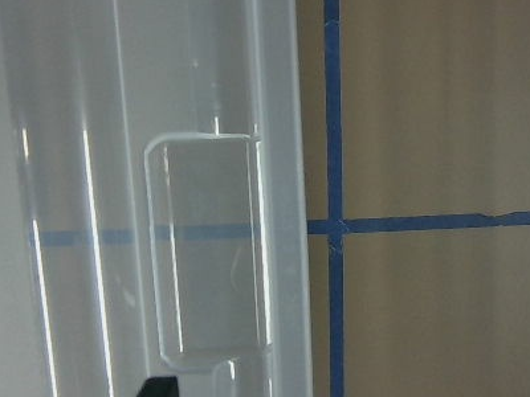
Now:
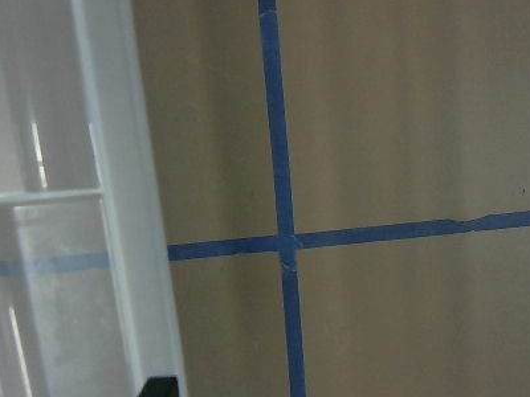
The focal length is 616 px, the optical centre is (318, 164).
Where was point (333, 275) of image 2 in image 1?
[374, 259]
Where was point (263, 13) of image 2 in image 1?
[327, 23]
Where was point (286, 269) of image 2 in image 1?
[334, 251]
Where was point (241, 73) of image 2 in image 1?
[306, 74]
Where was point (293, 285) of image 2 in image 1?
[338, 266]
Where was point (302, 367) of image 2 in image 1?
[342, 342]
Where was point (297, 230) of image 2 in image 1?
[345, 216]
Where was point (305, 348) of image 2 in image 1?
[345, 325]
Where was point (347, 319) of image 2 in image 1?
[385, 300]
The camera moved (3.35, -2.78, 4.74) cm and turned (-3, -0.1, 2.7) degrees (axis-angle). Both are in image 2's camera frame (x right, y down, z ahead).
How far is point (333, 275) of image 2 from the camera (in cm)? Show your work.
Match in image 1: (374, 259)
Lens distortion: small
With the camera's turn undone = (374, 259) rotated by (3, 0.1, -2.7) degrees = (378, 223)
Parallax in y = 223 - 275 = -52 px
Pixels from centre = 223 - 164 = 59 px
Depth = (focal length * move down - pixels from centre * move ahead) / parallax = (616 * (-2.78) - 59 * 4.74) / (-52) = (-1712.48 - 279.66) / (-52) = -1992.14 / (-52) = 38.3 cm
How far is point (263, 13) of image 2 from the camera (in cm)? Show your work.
Match in image 1: (327, 23)
Lens distortion: small
With the camera's turn undone = (327, 23) rotated by (3, 0.1, -2.7) degrees = (321, -12)
Parallax in x = 321 - 263 = 58 px
Pixels from centre = 321 - 318 = 3 px
Depth = (focal length * move right - pixels from centre * move ahead) / parallax = (616 * 3.35 - 3 * 4.74) / 58 = (2063.6 - 14.22) / 58 = 2049.38 / 58 = 35.3 cm
